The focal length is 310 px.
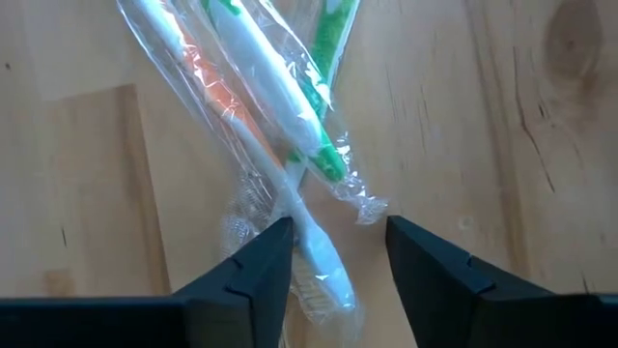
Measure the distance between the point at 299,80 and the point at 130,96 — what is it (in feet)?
0.211

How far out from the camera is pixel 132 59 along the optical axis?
0.115 m

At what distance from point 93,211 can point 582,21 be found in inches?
7.18

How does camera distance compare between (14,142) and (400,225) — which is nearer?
(400,225)

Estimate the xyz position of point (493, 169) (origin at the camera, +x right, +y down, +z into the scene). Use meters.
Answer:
(0.059, -0.001, 0.102)

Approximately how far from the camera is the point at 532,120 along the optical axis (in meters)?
0.100

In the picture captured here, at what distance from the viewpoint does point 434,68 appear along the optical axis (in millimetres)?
103

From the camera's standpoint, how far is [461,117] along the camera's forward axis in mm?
103

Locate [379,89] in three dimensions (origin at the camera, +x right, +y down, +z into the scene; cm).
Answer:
(2.2, -2.8, 10.5)

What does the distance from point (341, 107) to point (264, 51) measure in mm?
32

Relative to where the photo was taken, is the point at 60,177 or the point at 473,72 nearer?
the point at 473,72

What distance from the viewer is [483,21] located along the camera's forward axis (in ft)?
0.329

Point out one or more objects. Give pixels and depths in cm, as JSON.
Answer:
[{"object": "table", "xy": [502, 145], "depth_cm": 10.2}]

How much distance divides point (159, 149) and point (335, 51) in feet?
0.239

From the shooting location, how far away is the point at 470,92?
102mm

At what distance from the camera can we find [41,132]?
0.399 ft

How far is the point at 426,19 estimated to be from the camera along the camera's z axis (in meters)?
0.102
